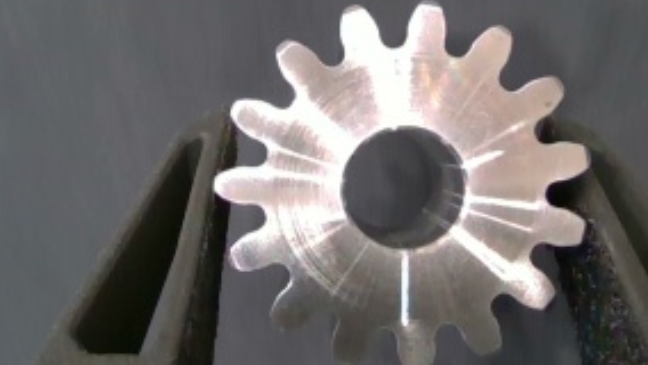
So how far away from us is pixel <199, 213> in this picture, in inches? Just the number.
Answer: 3.7
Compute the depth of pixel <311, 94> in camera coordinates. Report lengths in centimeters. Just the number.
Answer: 9.7
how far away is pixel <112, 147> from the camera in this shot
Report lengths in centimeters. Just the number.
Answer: 18.9
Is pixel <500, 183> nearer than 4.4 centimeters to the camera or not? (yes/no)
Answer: No.
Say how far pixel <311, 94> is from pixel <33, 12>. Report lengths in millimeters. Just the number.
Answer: 120
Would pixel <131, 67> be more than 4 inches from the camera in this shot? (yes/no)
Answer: Yes.
